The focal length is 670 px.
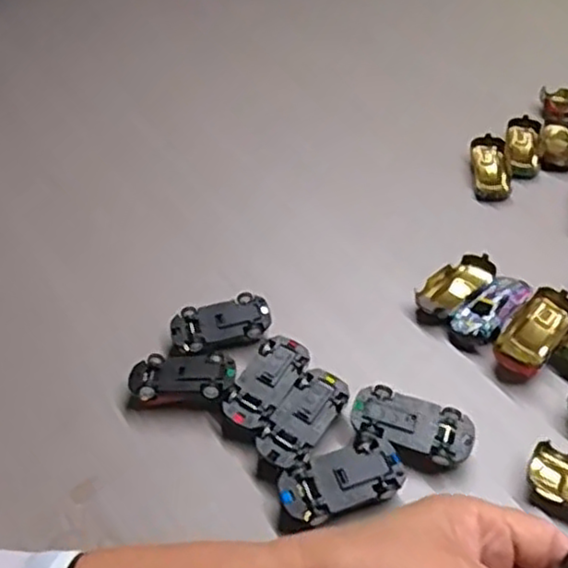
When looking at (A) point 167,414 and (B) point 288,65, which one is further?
(B) point 288,65

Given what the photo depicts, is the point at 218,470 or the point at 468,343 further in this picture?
the point at 468,343

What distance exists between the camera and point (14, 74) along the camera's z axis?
111.1cm

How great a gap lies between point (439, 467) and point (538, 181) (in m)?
0.28

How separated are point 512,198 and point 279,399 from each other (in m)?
0.27

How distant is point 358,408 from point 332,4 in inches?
41.24

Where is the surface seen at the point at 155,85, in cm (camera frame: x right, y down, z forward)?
(-25.4, -39.2, 129.4)

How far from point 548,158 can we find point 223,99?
0.87 m

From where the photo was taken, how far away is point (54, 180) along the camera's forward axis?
1288 mm

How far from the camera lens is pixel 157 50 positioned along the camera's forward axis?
1267mm

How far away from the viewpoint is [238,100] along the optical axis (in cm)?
132.3

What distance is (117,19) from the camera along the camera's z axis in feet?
3.92

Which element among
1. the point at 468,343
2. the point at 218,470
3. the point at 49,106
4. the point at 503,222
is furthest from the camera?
the point at 49,106

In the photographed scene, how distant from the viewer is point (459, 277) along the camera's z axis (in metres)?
0.48

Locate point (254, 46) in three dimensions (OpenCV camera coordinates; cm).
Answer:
(-6.0, -47.4, 131.6)

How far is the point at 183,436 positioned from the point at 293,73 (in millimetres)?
1045

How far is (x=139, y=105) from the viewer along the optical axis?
1305 millimetres

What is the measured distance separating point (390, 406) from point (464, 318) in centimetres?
8.7

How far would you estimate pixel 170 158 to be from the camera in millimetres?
1412

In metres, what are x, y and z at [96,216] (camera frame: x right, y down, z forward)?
(-0.390, -0.140, 1.371)

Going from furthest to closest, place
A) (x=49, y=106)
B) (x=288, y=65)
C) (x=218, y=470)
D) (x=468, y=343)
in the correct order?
(x=288, y=65)
(x=49, y=106)
(x=468, y=343)
(x=218, y=470)

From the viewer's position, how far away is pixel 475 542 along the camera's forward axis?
0.29 meters

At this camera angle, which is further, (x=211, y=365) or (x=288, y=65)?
(x=288, y=65)
